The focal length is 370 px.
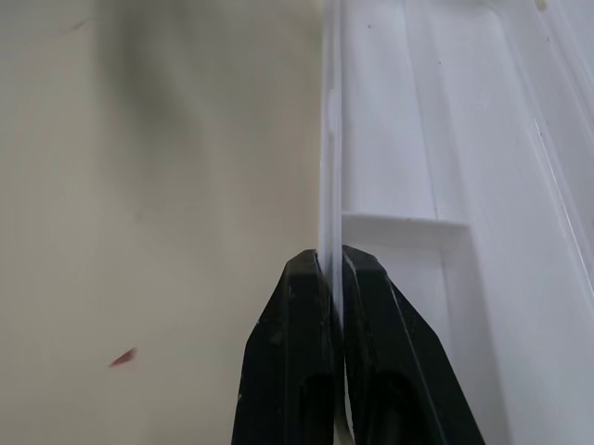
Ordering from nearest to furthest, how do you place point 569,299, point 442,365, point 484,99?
point 442,365 < point 569,299 < point 484,99

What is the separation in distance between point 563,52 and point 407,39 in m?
0.061

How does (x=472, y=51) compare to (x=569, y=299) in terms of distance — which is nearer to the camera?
(x=569, y=299)

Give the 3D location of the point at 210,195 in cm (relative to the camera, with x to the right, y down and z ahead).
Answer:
(-2.9, -1.0, 13.0)

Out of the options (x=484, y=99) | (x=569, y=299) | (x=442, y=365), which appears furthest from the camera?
(x=484, y=99)

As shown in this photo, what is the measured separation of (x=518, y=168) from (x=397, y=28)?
80mm

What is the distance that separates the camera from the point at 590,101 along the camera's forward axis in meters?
0.132

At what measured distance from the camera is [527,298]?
11.2cm

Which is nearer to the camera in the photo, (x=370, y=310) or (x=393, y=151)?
(x=370, y=310)

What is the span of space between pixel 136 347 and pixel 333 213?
6.9cm

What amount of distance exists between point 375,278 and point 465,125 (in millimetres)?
99

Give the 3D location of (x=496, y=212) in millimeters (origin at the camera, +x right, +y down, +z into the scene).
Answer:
(70, -3, 125)

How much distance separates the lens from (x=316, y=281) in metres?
0.074

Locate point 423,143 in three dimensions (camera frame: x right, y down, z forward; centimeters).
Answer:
(4.9, -3.0, 13.6)

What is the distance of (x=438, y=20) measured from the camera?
0.546 ft

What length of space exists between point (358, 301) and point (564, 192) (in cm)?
10.7

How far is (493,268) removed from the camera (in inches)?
4.57

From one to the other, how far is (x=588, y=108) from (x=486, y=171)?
4.3cm

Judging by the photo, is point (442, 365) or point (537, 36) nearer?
point (442, 365)

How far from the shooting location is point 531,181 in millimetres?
132

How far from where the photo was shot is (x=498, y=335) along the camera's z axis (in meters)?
0.106

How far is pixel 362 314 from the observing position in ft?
0.218

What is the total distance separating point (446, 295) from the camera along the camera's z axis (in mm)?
112
